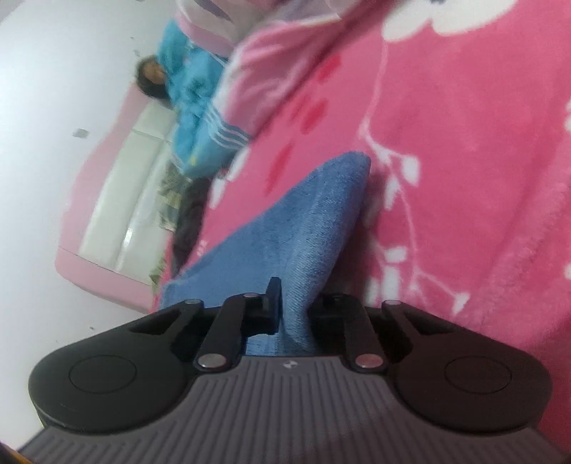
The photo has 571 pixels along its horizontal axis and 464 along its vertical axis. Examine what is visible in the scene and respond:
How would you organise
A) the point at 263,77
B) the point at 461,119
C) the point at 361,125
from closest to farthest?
1. the point at 461,119
2. the point at 361,125
3. the point at 263,77

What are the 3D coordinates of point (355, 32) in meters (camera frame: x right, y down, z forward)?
(0.086, -0.253, 0.282)

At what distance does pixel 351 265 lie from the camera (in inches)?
5.55

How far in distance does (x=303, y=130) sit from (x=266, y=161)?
0.095m

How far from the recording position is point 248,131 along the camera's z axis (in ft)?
1.660

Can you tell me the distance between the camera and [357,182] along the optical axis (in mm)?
123

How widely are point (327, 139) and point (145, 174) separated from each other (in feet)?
3.582

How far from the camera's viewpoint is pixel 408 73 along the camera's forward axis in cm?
16.5

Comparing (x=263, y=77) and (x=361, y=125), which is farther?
(x=263, y=77)

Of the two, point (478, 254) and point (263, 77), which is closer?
point (478, 254)

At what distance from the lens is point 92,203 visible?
97.3 centimetres

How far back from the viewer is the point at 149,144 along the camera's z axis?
1.108 metres

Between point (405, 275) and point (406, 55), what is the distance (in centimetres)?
18.0

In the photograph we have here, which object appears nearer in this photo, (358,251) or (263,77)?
(358,251)

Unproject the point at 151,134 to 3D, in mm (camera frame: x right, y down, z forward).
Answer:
(-674, -432, 1120)

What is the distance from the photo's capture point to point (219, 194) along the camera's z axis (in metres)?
0.614

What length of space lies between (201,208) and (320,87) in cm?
49.5

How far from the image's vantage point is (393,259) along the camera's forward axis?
4.65 inches

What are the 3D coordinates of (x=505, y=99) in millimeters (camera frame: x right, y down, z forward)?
(99, -57, 83)

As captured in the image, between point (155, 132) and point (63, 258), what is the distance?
29.38 inches

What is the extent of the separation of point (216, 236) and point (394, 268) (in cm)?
40.2

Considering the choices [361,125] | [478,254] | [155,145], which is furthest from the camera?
[155,145]

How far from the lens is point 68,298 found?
876mm
